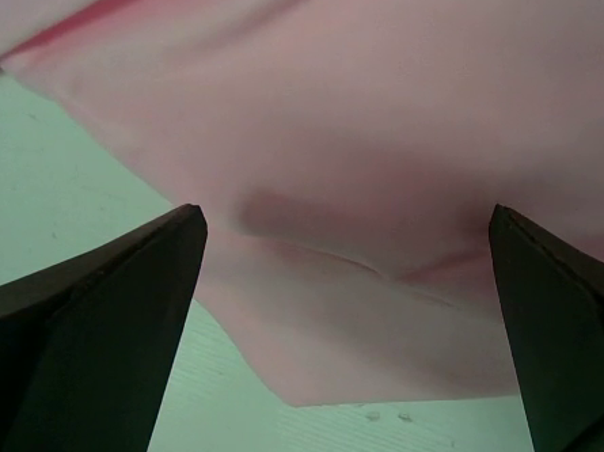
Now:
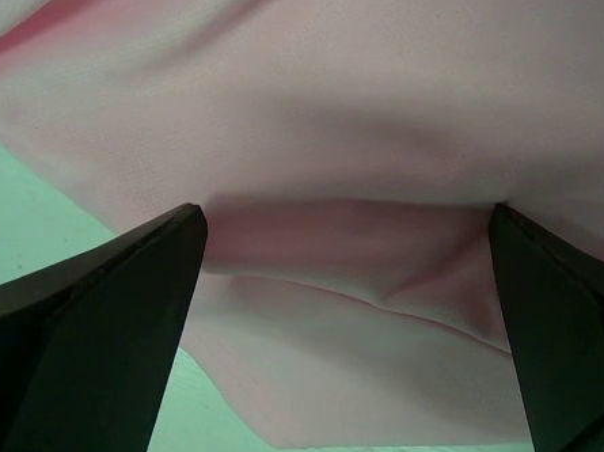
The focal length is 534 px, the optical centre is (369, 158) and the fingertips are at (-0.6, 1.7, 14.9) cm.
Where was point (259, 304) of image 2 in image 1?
[282, 267]
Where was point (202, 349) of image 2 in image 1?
[226, 314]
